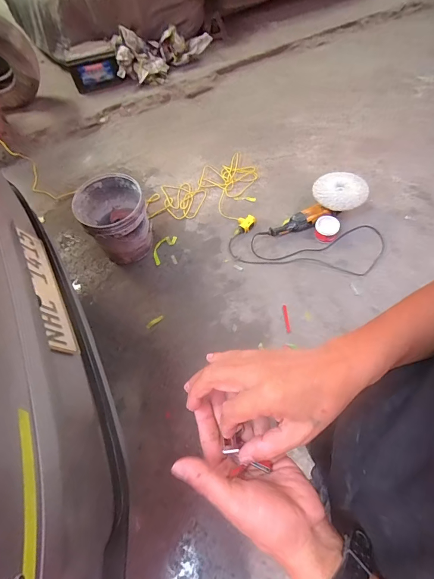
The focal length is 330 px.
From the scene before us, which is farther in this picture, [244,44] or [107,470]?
[244,44]

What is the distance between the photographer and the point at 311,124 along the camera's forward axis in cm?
201.0

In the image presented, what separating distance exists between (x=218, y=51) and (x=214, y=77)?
203mm

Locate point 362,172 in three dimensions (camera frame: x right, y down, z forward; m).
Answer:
(0.780, -0.629, 1.795)

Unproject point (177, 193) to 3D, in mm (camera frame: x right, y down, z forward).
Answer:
(-212, -512, 1770)

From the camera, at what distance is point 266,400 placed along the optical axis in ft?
0.933

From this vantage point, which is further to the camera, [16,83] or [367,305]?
[16,83]

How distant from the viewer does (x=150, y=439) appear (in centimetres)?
121.6

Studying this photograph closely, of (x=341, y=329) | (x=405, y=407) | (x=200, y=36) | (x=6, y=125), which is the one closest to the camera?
(x=405, y=407)

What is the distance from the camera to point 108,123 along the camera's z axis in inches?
78.85

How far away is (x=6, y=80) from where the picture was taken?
1.792 metres

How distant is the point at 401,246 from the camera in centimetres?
158.2

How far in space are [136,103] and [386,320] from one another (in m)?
2.228

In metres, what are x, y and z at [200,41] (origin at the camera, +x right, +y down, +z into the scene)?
(-0.104, -1.590, 2.135)

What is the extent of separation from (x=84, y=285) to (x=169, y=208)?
57.9 cm

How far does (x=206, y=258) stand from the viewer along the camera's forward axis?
1.624 metres

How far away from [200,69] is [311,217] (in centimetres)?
134.0

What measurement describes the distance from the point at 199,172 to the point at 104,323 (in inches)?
37.76

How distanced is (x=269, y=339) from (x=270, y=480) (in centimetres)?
111.0

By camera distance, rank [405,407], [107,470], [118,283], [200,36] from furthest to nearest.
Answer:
[200,36]
[118,283]
[107,470]
[405,407]

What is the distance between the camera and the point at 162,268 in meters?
1.615

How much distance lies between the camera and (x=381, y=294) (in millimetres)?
1456

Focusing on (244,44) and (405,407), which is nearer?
(405,407)
